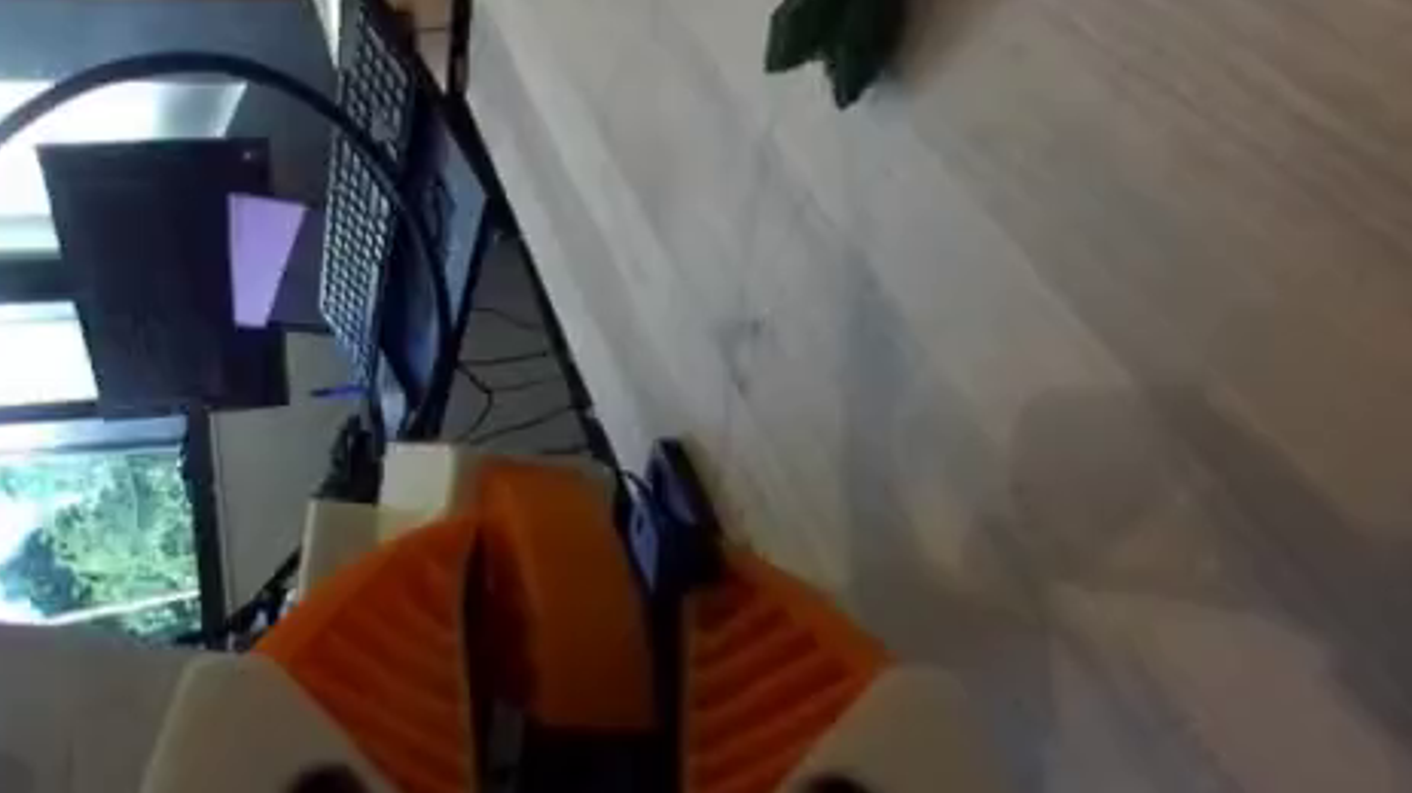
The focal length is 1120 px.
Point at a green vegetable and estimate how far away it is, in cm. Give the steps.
Pixel: (843, 22)
Opposite edges: (774, 13), (907, 43)
Span in pixels = √((907 - 774)² + (43 - 13)²) = 136 px
Actual span ≈ 4.1 cm
Distance from the camera = focal length · actual span / span in pixels = 1120 · 4.1 / 136 = 33.8 cm
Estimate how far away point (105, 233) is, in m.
1.69
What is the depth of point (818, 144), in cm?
36.4
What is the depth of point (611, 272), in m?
0.57
